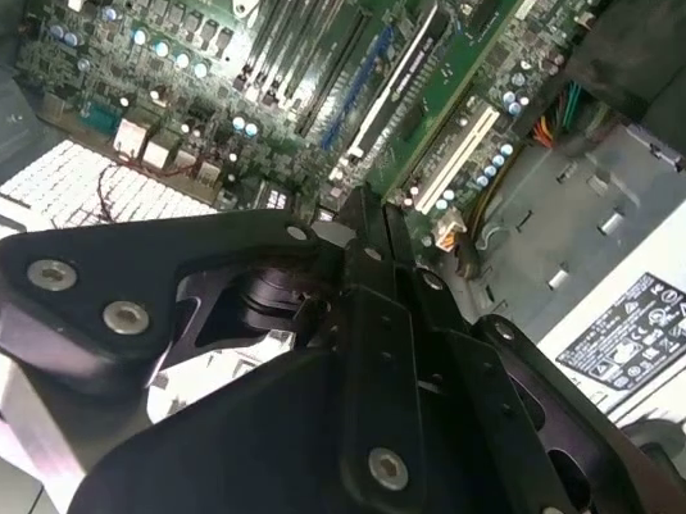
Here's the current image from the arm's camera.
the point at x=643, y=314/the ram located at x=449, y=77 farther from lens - the point at x=643, y=314
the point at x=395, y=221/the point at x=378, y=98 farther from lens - the point at x=378, y=98
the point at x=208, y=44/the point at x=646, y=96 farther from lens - the point at x=208, y=44
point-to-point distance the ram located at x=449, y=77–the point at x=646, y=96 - 9.3 cm
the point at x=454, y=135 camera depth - 34.8 cm
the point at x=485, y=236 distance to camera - 34.2 cm
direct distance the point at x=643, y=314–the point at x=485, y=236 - 11.6 cm
